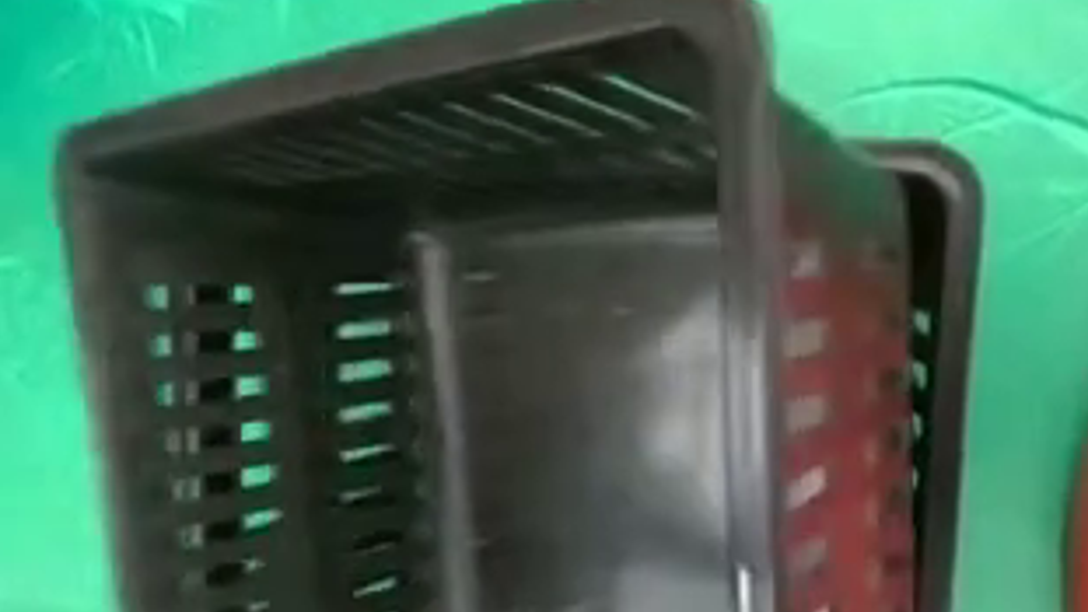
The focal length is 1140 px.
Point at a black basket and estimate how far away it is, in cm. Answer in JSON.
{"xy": [495, 278], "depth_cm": 18.1}
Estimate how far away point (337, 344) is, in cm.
17.9
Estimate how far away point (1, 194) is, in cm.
22.4
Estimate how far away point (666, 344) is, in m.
0.171
